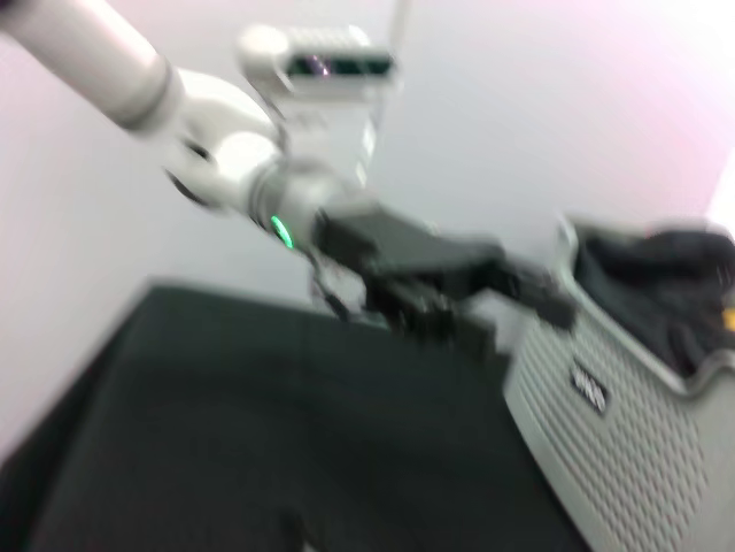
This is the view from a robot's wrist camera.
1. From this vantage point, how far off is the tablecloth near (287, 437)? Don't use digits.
fifty-seven centimetres
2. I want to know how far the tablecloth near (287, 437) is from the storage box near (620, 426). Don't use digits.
twenty-six centimetres
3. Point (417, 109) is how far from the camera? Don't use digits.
seventy-one centimetres
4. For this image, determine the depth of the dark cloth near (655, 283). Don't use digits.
fifty-eight centimetres
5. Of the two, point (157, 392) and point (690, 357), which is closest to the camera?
point (690, 357)
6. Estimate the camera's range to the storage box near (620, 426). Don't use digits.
fifty centimetres
